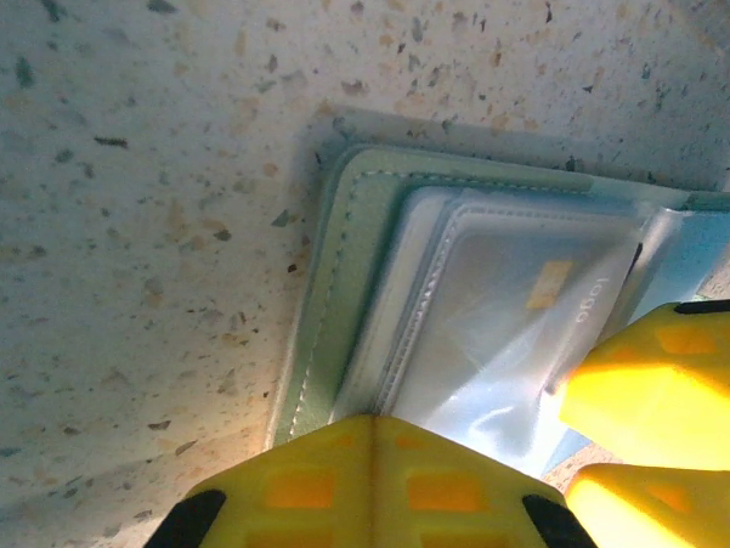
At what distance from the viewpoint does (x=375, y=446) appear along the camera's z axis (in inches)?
3.06

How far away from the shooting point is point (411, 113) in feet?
0.236

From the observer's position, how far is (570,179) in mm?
104

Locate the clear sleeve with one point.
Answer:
[524,306]

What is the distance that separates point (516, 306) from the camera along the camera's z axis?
0.376 ft

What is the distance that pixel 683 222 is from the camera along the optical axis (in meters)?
0.139

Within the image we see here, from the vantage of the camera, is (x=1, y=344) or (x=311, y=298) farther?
(x=311, y=298)

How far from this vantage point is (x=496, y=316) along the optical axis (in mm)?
111

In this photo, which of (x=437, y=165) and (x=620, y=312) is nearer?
(x=437, y=165)

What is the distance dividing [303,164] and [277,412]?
46 mm

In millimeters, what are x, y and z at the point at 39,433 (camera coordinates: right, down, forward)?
(-44, 21, 63)

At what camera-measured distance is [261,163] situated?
0.204 ft

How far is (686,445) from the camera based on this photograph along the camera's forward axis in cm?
10.8

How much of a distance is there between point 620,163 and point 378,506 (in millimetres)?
97

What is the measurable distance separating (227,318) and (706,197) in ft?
0.469

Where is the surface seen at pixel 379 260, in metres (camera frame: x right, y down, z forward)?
(0.003, -0.002, 0.083)

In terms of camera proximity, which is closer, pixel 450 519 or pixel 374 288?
pixel 450 519
